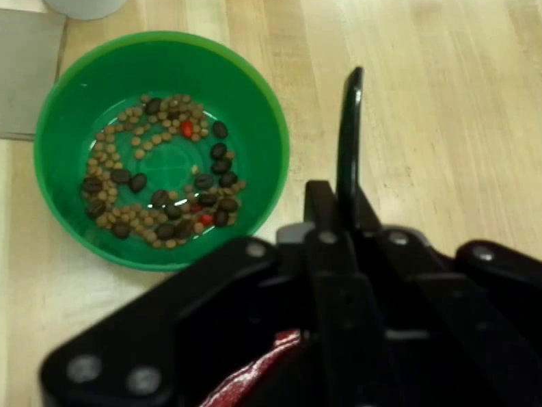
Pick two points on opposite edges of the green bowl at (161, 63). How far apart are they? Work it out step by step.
Actual size ~ 12.1 cm
Edge pixels: (47, 203), (272, 92)
Size in pixels = sqrt((272 - 47)**2 + (203 - 92)**2) = 251 px
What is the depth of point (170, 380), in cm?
8.4
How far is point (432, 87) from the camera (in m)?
0.340
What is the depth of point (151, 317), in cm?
9.5
